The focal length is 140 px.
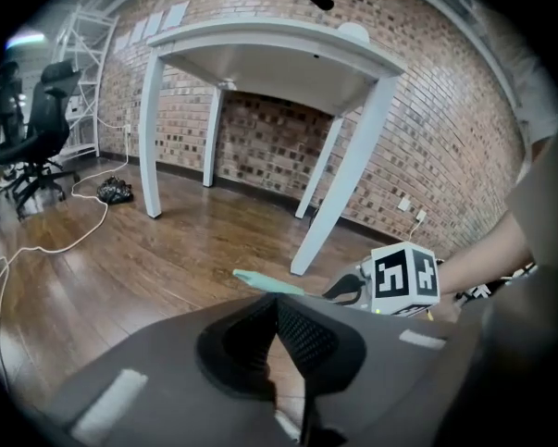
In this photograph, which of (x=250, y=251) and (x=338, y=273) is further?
(x=250, y=251)

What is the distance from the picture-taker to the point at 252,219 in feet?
2.588

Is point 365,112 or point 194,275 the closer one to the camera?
point 365,112

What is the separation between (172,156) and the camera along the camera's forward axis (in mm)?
927

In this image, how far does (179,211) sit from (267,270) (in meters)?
0.558

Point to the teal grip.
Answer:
(267,282)

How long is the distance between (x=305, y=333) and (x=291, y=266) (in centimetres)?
51.5

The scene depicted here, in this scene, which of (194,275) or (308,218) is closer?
(194,275)

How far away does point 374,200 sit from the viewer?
0.933 m

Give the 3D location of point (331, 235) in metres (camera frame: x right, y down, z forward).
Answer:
(0.360, 0.082, 0.920)

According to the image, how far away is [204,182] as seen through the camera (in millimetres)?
946

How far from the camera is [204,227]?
616 millimetres

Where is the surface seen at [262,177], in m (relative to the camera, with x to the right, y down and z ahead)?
(-0.117, -0.329, 0.957)

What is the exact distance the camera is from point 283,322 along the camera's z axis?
0.306ft

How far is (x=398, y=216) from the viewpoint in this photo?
3.148ft

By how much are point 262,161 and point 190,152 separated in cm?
59.0

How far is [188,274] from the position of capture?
0.403 m

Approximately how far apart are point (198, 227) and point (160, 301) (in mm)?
371
